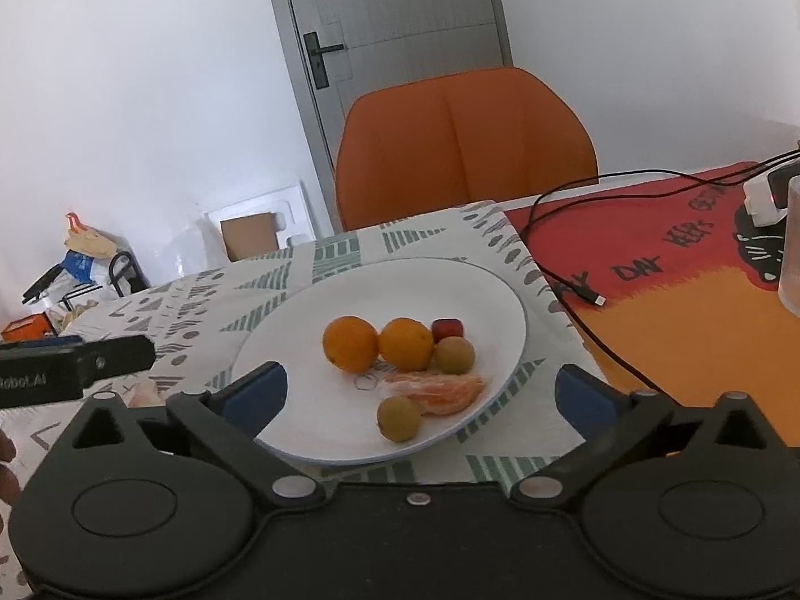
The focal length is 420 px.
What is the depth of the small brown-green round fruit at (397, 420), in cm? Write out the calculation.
True size ≈ 2.4 cm
Endpoints: (376, 420), (421, 420)
Size in pixels = 421 - 376 = 45 px
Depth = focal length × true size / size in pixels = 420 × 2.4 / 45 = 22.4 cm
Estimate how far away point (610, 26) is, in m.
0.844
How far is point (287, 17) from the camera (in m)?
1.369
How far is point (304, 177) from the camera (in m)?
1.675
